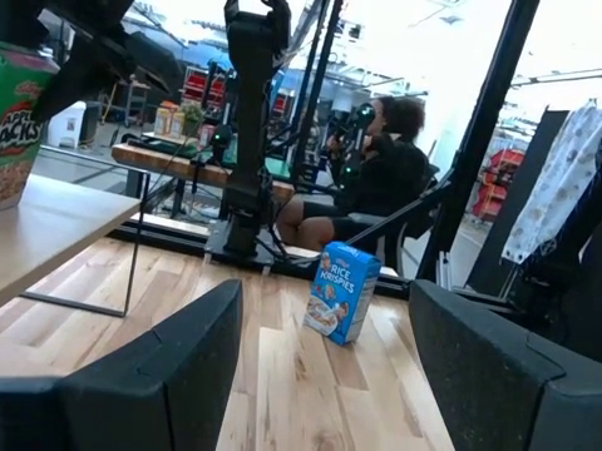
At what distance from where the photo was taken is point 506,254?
3.57 metres

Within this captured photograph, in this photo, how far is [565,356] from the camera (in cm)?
6.7

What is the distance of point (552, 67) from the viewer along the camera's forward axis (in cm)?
402.3

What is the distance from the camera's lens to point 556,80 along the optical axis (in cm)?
401.1

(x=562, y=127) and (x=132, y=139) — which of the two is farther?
(x=562, y=127)

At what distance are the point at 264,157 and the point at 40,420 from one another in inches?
25.52

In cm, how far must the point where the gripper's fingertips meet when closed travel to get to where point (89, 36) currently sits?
30.8

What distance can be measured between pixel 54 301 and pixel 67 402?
529 millimetres

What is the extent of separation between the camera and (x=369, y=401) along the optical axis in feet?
1.49

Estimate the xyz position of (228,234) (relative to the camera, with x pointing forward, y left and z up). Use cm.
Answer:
(74.5, 13.3, -1.7)

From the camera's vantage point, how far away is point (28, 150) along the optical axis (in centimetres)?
32.5

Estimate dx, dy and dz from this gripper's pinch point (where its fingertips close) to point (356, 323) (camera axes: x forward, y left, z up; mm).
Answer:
(447, -68, -115)

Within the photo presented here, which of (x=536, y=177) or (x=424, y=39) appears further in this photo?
(x=424, y=39)

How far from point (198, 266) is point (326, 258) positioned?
0.825 ft

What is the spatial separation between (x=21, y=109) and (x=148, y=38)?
0.355 ft

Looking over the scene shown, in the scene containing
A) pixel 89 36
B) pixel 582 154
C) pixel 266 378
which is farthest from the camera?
pixel 582 154

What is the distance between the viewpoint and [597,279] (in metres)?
2.66

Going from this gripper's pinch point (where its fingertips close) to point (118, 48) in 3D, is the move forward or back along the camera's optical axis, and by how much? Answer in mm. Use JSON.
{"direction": "forward", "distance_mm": 197}

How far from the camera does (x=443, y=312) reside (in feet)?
0.29

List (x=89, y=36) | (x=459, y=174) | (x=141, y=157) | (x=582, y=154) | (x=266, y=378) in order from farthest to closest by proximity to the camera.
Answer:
(x=582, y=154), (x=141, y=157), (x=459, y=174), (x=266, y=378), (x=89, y=36)

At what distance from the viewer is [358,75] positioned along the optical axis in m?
4.62

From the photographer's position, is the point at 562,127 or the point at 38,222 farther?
the point at 562,127

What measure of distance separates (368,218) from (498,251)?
90.75 inches

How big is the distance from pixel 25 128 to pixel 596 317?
3.17 metres

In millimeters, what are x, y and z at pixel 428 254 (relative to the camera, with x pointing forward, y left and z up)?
(776, -242, -56)

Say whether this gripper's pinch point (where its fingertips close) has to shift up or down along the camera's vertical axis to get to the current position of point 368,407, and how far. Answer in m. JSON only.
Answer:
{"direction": "down", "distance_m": 0.181}

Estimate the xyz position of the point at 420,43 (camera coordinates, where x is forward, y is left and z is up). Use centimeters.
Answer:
(451.5, -132.6, 202.6)
